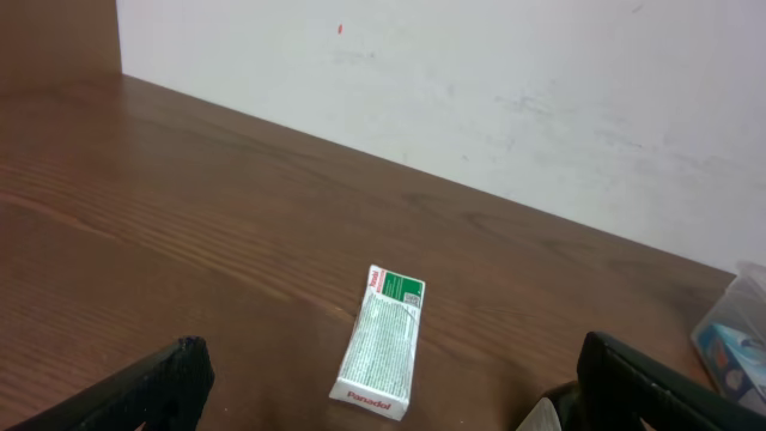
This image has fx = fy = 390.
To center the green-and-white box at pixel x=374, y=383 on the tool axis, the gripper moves 0.008 metres left and 0.135 metres down.
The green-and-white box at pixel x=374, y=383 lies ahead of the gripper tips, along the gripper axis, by 0.106 metres.
